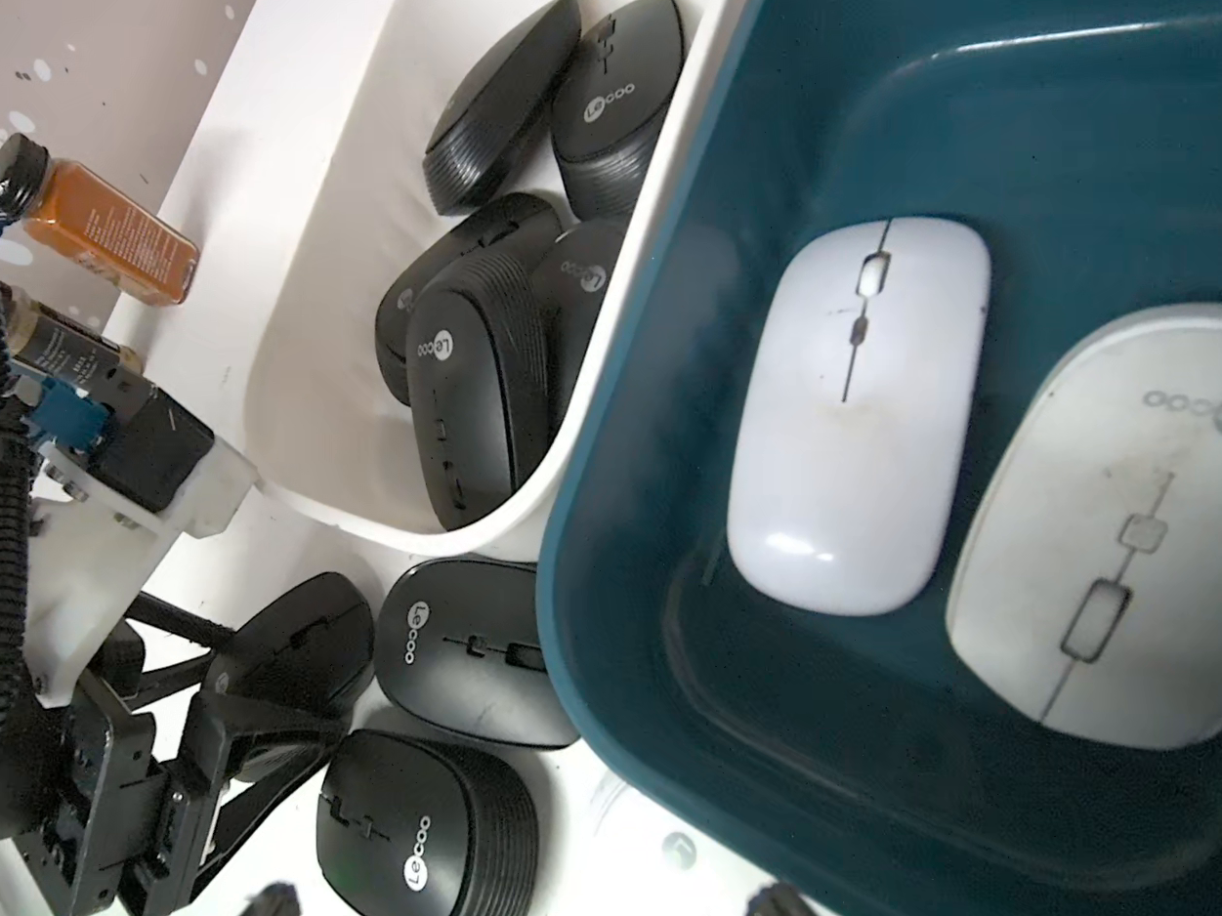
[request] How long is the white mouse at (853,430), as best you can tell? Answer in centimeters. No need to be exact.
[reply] Somewhere around 11 centimeters.
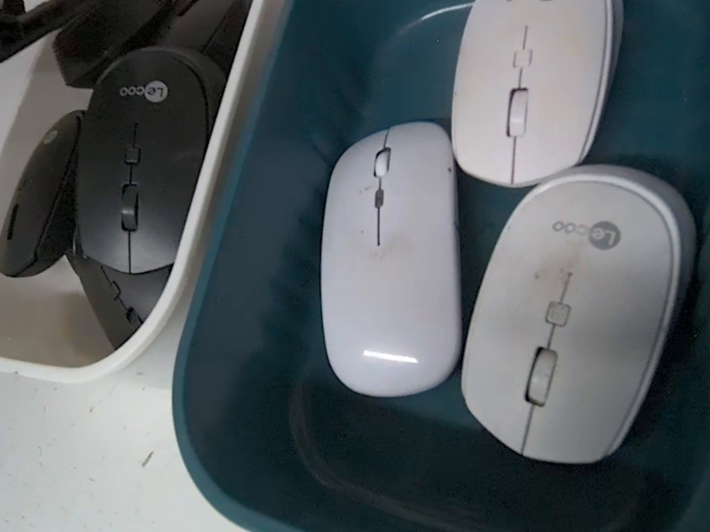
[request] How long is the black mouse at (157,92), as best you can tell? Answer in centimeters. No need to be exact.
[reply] Somewhere around 9 centimeters.
